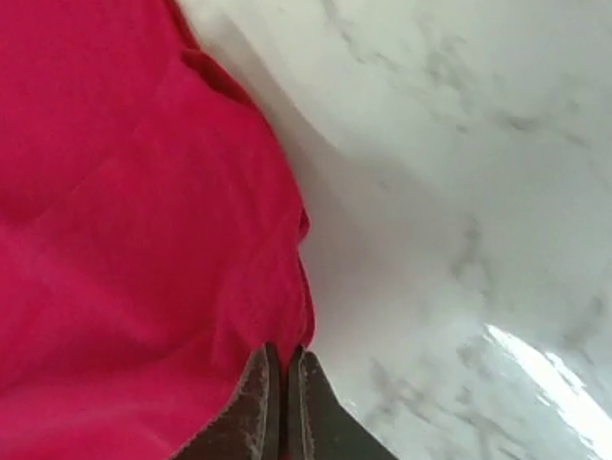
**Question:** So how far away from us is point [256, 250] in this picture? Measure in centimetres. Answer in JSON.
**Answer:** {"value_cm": 19.0}

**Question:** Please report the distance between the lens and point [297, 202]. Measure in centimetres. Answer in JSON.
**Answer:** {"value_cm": 18.7}

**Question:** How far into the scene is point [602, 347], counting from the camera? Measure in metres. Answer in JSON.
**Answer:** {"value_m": 0.152}

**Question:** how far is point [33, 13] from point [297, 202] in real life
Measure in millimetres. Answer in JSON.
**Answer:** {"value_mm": 124}

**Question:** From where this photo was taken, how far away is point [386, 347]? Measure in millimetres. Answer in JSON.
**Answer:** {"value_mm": 185}

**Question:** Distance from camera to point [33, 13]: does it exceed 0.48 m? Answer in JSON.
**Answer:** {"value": false}

